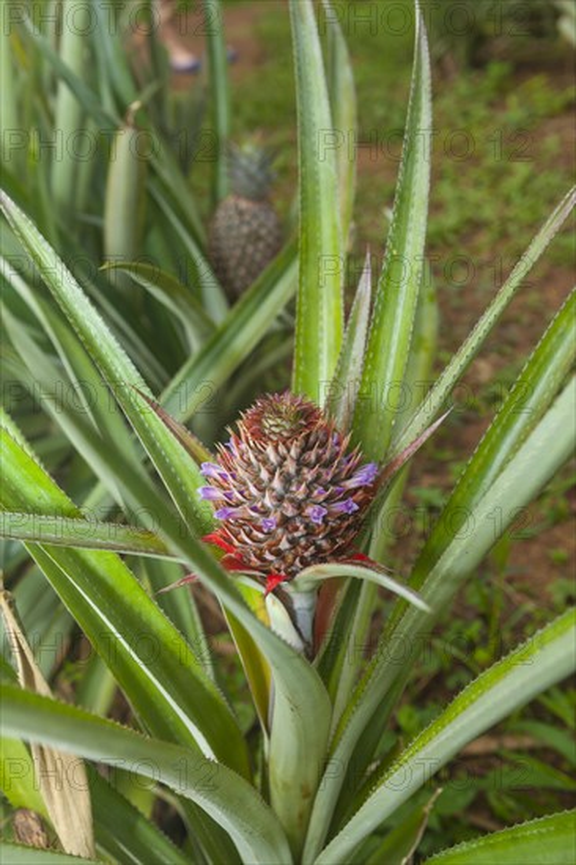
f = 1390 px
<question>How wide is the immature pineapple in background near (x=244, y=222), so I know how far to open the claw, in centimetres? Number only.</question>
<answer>8.3</answer>
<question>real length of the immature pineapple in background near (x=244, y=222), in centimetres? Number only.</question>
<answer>19.0</answer>
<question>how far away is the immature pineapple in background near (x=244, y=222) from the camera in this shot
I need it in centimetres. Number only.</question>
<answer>172.0</answer>
